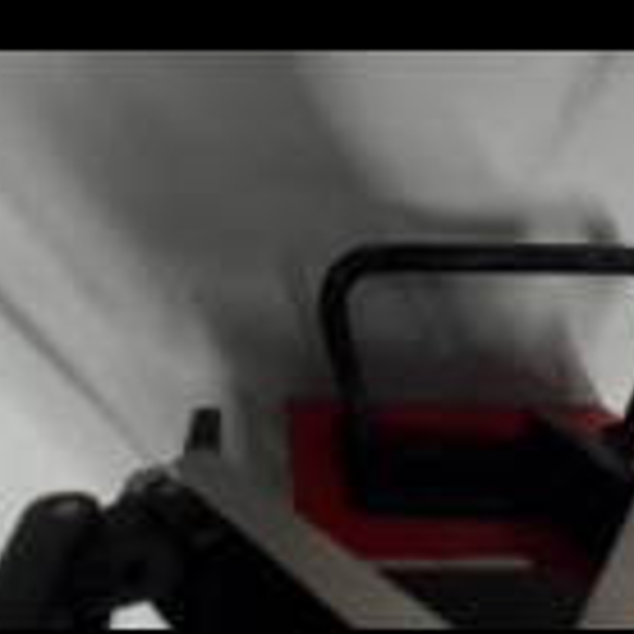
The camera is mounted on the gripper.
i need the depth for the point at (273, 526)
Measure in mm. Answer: 88 mm
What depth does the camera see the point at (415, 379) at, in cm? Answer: 19.7 cm
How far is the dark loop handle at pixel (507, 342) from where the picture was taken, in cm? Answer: 19.5 cm
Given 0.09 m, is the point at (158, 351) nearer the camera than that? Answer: no
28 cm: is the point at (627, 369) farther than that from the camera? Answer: no
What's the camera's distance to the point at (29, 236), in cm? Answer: 16.4 cm
